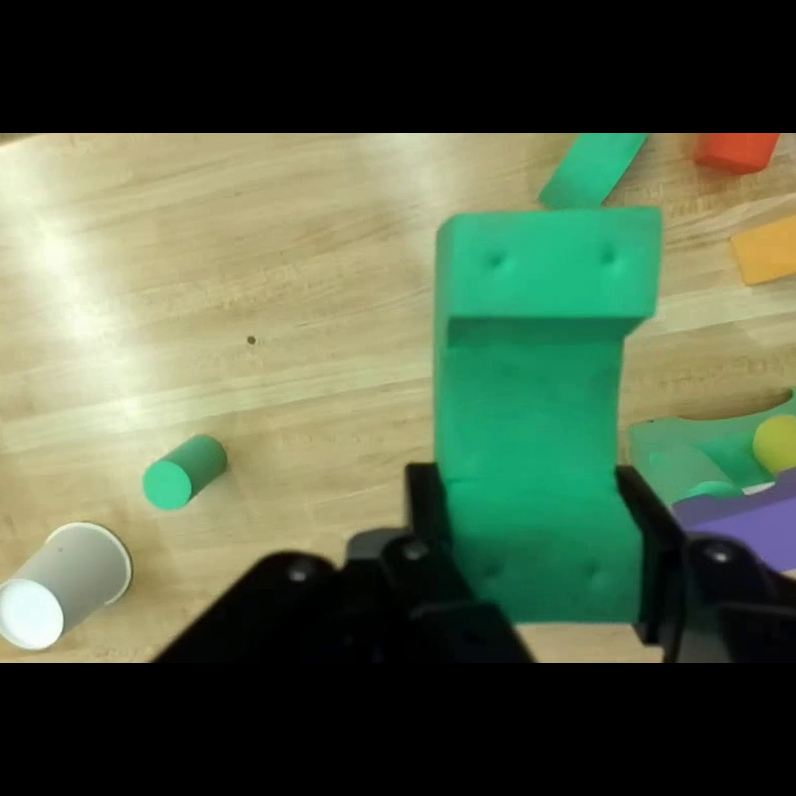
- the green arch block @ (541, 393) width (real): 1.5 inches
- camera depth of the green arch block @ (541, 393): 5.9 inches
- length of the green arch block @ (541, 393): 3.0 inches
